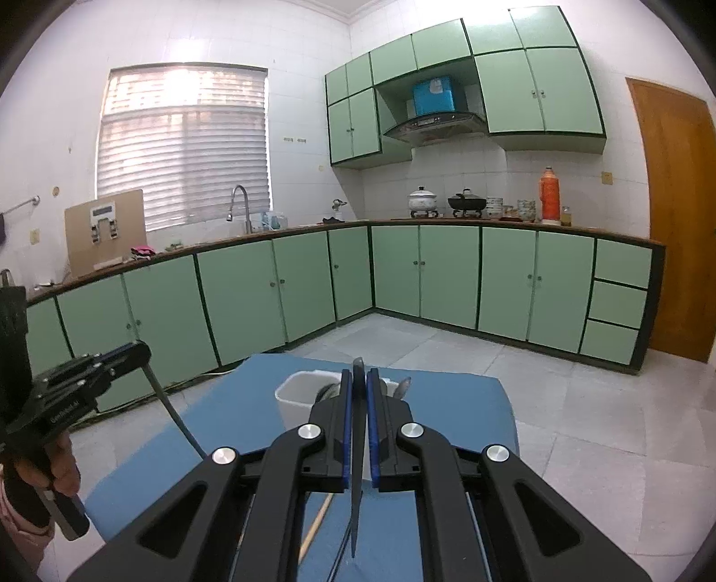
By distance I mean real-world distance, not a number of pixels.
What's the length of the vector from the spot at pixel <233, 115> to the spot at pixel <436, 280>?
about 2.12 m
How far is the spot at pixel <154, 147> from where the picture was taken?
about 1.40 m
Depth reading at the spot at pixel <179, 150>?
about 1.55 m
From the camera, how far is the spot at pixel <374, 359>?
about 1.67 m
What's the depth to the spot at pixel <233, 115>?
about 1.79 m
